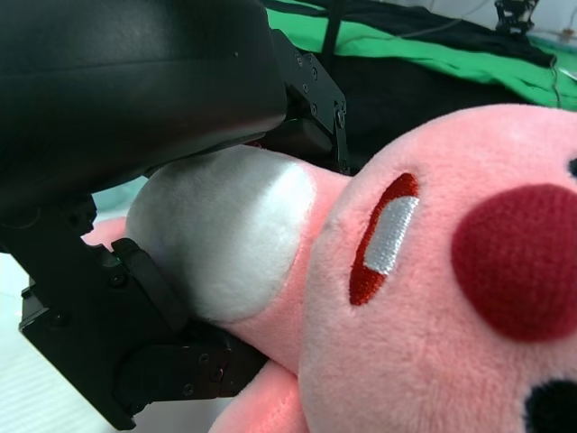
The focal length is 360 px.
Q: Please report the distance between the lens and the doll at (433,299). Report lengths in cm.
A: It's 6.4 centimeters away.
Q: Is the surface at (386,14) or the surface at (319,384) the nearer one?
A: The closer one is the surface at (319,384).
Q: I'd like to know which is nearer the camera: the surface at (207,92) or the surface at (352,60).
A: That's the surface at (207,92).
